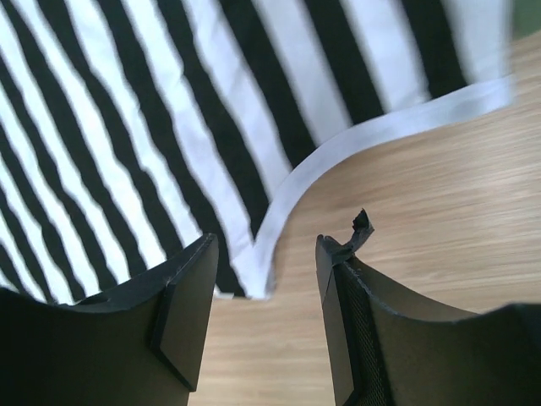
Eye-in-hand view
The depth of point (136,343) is 6.2 cm.
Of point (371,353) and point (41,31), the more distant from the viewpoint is point (41,31).
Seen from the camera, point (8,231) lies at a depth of 28.2 cm.
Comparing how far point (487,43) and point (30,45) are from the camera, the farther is point (30,45).
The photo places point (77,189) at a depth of 24.1 cm.
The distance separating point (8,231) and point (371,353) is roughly 32.6 cm.
